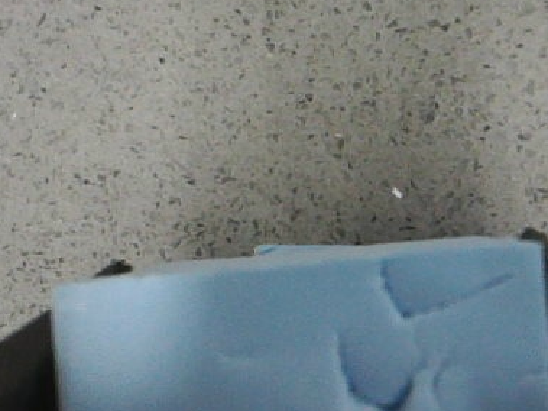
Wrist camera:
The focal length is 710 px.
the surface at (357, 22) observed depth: 9 inches.
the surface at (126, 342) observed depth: 4 inches.
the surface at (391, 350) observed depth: 3 inches.
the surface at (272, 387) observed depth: 3 inches.
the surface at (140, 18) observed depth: 10 inches.
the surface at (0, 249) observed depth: 10 inches.
